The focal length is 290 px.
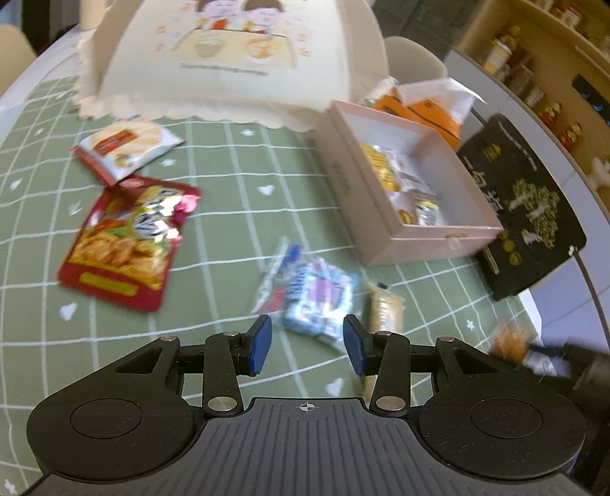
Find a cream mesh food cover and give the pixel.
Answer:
(228, 57)

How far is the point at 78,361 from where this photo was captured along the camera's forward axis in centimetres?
14.4

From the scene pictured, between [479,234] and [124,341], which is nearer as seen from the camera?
[124,341]

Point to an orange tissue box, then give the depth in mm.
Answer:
(423, 111), 397 mm

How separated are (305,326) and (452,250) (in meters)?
0.203

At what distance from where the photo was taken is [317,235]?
278 mm

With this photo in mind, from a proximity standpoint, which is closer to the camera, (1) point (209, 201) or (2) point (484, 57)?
(1) point (209, 201)

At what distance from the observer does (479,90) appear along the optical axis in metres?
0.936

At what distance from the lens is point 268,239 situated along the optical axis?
25.6 cm

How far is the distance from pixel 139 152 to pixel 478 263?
17.42 inches

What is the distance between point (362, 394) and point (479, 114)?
4.148ft

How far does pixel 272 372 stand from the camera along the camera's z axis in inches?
7.65

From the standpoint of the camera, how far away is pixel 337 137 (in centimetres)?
30.5

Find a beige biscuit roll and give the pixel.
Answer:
(385, 309)

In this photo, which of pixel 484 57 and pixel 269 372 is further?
pixel 484 57

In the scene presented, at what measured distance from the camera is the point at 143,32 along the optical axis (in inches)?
9.57

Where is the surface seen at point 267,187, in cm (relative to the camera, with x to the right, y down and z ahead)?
(-4.0, -6.7, 28.9)

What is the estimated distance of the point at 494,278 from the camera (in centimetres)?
32.5

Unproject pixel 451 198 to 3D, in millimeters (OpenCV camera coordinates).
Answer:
(215, -79, 377)

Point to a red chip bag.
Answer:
[122, 244]

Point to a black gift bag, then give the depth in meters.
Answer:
[522,206], 0.294 meters

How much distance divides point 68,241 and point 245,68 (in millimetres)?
291
